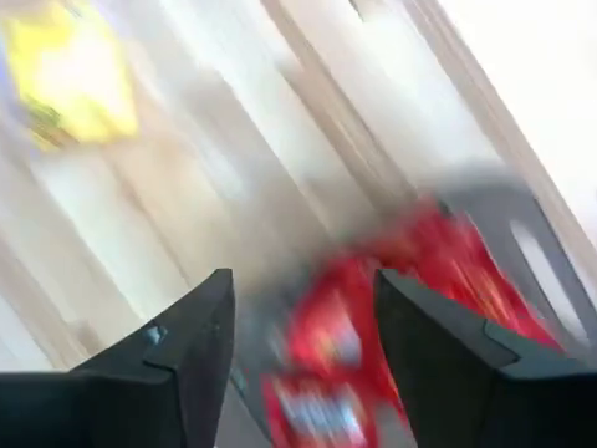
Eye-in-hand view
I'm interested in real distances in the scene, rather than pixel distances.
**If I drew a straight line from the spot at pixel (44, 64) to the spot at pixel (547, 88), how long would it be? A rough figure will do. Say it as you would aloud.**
thirty centimetres

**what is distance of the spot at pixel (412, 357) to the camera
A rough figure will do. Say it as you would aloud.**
nine centimetres

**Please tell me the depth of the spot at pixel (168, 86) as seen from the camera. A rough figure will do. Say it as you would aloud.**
twenty-five centimetres

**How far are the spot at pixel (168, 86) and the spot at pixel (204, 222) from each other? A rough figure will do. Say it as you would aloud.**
nine centimetres

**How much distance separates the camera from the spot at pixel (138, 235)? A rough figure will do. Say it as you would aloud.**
twenty-six centimetres

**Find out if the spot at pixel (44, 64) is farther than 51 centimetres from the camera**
no

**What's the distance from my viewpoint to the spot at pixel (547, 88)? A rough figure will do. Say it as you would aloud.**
twenty-five centimetres

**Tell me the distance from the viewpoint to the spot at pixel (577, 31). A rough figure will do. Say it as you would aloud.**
twenty-four centimetres

